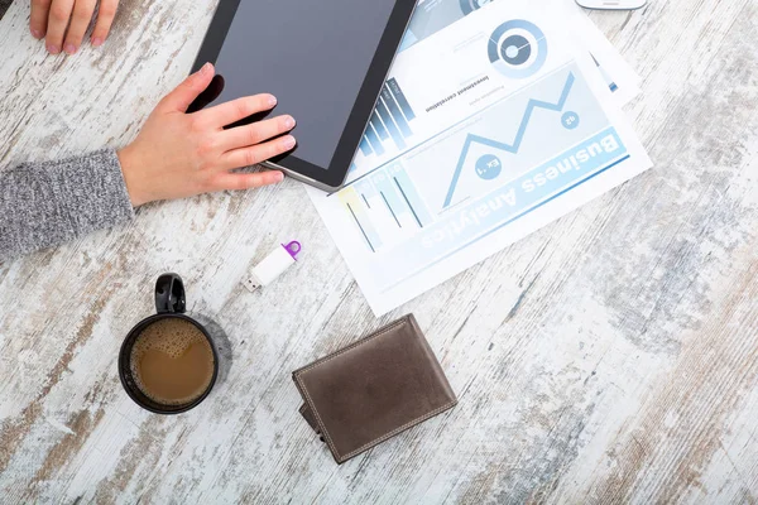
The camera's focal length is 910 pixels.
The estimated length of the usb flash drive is 58 mm.
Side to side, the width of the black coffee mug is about 84 mm.
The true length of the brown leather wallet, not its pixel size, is 115 mm.
